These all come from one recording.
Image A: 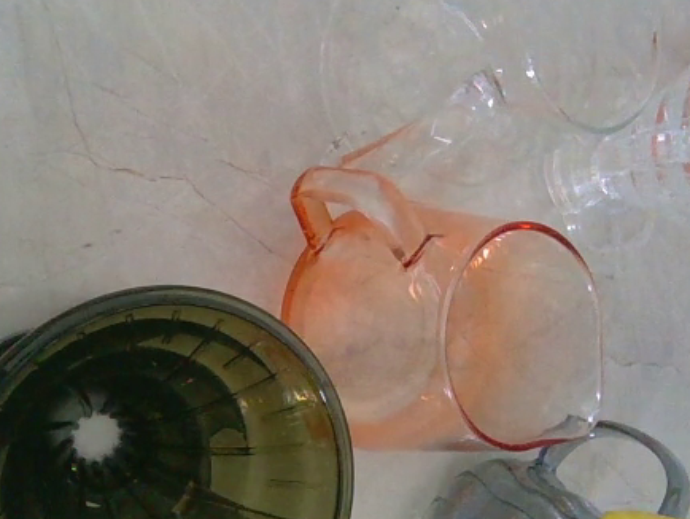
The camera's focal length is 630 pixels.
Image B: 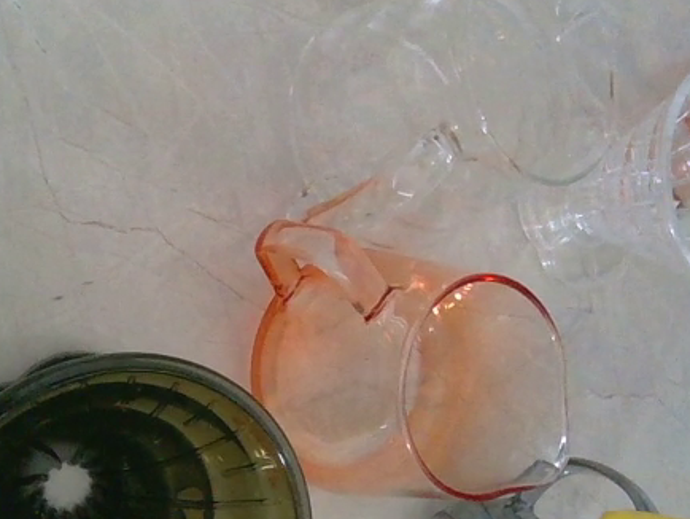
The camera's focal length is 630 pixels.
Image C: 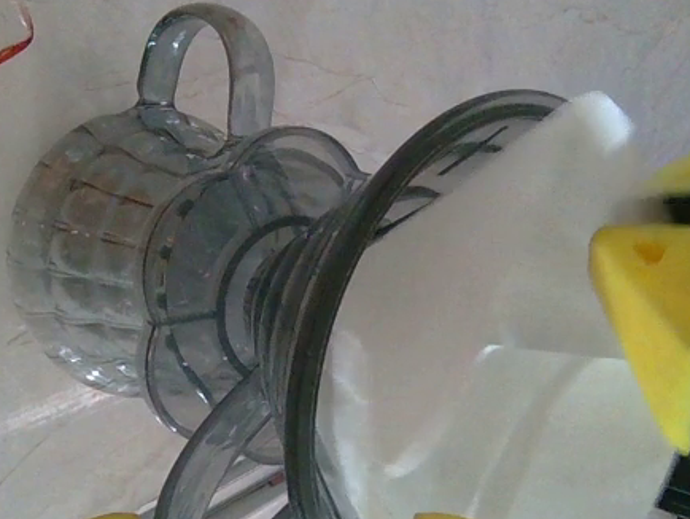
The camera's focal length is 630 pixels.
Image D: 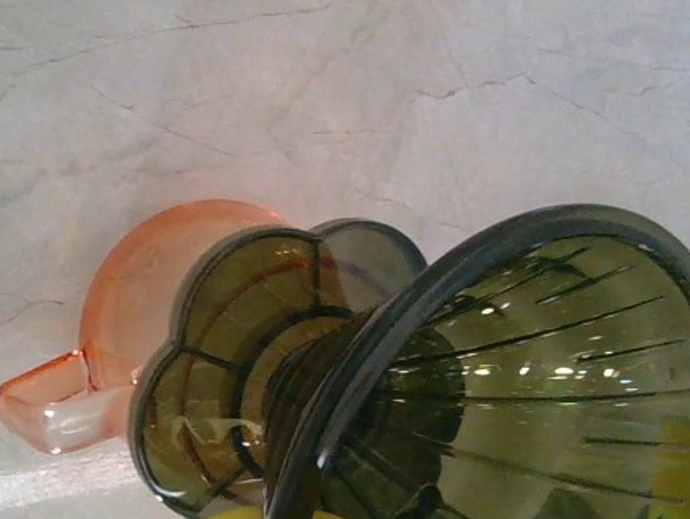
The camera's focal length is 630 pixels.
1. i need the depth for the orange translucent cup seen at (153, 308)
0.230 m
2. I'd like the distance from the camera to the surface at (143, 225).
0.223 m
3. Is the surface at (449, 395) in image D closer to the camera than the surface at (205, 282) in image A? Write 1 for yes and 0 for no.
1
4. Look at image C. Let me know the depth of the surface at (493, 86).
0.398 m
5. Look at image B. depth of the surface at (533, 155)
0.357 m
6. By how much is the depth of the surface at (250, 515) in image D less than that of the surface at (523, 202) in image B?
0.270 m
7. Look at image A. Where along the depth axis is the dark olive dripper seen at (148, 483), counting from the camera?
0.201 m
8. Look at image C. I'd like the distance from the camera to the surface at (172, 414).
0.155 m
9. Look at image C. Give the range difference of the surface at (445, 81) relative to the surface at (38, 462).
0.141 m
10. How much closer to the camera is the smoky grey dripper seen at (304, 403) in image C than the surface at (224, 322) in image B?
0.155 m
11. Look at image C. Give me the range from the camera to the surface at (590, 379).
0.128 m
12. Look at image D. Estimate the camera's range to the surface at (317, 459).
0.075 m
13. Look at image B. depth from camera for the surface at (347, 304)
0.212 m
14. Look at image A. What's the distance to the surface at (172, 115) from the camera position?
0.232 m
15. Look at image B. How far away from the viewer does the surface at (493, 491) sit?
0.208 m
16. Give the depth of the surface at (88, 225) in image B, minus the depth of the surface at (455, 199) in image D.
-0.091 m
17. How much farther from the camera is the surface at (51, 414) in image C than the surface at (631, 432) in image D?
0.094 m
